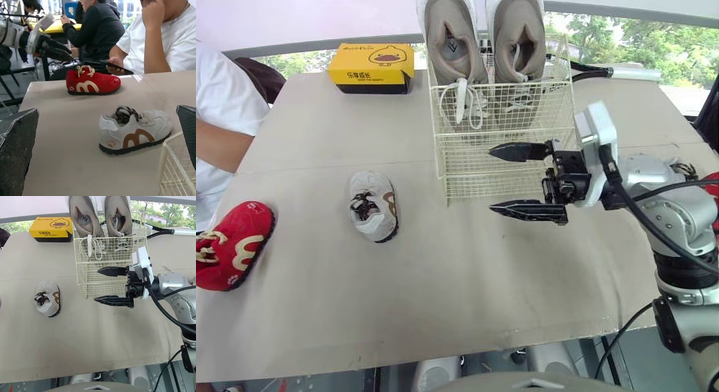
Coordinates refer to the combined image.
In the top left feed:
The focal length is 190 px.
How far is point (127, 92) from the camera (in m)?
0.534
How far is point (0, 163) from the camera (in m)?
0.061
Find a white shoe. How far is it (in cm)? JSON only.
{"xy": [133, 130], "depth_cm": 31.6}
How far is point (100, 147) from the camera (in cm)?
34.0
